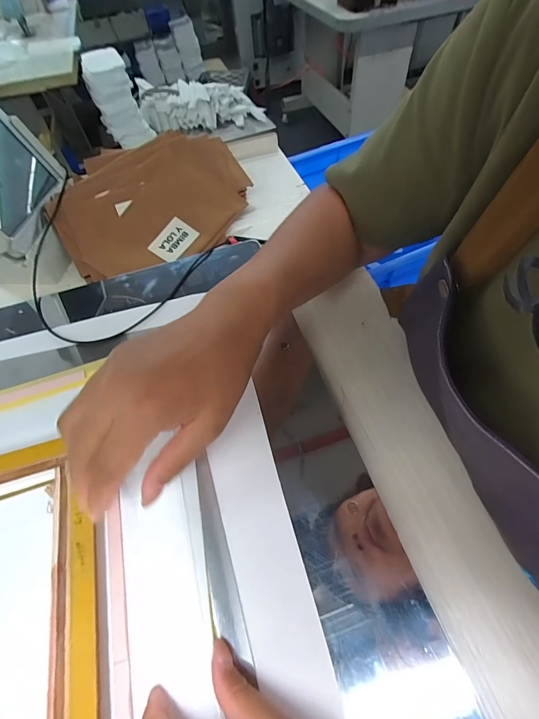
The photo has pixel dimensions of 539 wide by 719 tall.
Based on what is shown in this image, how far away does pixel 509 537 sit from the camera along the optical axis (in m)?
0.194

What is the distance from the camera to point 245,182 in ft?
1.748

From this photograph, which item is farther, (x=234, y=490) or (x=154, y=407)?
(x=234, y=490)

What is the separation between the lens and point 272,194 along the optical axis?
0.522m

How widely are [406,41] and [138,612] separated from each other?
221.7cm

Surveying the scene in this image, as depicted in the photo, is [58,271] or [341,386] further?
[58,271]

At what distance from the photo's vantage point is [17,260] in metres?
0.419

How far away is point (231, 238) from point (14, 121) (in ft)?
0.982

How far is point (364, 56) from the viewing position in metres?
1.675

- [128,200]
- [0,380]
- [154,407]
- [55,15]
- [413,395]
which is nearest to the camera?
[154,407]

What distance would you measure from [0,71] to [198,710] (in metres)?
2.048

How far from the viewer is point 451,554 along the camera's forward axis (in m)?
0.243

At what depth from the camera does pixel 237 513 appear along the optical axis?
259mm

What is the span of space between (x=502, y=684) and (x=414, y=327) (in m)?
0.232

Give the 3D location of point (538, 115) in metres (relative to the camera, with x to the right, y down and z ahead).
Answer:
(0.139, -0.126, 0.173)

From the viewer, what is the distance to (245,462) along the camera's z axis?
272 mm

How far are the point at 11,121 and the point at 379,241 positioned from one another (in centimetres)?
47.2

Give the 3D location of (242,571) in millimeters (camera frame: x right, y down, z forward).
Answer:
(-19, 154, 240)

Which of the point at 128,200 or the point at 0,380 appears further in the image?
the point at 128,200

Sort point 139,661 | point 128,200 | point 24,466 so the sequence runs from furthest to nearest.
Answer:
point 128,200 → point 24,466 → point 139,661

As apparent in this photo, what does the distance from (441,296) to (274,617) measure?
0.245 m

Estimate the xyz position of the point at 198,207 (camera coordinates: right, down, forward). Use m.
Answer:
(-0.093, -0.201, 0.447)

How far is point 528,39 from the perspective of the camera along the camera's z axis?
17.0cm
